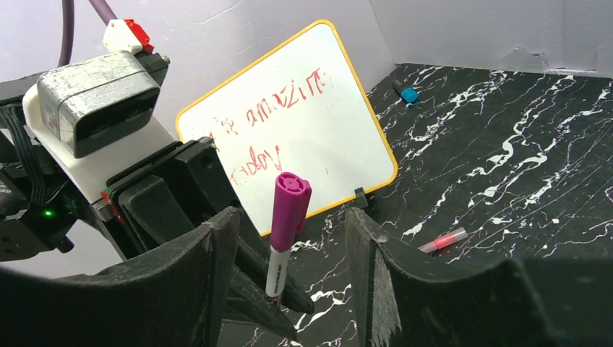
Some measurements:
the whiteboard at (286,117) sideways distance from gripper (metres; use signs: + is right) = -0.021
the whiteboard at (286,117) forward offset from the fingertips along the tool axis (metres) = 0.324
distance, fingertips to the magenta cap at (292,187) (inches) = 1.3
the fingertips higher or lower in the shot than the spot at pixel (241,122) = lower
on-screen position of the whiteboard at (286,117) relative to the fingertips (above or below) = above
